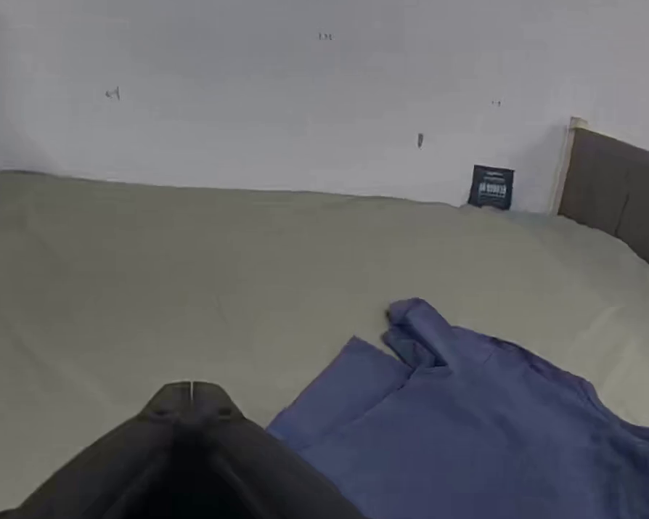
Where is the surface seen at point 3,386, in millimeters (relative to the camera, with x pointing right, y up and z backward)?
(-352, -161, -359)

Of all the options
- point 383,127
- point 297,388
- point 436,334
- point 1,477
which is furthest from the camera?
point 383,127

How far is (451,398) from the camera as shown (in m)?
0.509

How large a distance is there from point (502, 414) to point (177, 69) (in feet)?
3.793

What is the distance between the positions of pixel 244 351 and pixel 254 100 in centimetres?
86.7

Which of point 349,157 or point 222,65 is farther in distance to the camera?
point 349,157

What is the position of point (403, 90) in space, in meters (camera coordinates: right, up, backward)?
(0.270, 0.510, -1.220)

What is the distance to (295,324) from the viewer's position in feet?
1.970

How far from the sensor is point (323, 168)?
1.278 m

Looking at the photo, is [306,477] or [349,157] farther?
[349,157]

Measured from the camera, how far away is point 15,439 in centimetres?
31.0

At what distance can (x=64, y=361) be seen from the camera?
0.425 metres

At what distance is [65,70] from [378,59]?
0.980 meters

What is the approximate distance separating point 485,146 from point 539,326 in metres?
0.835

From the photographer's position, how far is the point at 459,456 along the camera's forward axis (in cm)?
42.6

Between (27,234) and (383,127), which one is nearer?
(27,234)

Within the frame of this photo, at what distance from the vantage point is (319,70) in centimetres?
114.8

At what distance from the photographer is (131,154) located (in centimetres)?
115.5

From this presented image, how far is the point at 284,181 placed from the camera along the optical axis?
1.276 m

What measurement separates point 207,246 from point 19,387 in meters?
0.466

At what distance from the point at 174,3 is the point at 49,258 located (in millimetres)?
843

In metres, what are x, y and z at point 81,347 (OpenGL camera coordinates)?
(-0.301, -0.121, -0.455)

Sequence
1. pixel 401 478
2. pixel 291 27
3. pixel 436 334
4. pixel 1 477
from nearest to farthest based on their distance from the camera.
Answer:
1. pixel 1 477
2. pixel 401 478
3. pixel 436 334
4. pixel 291 27
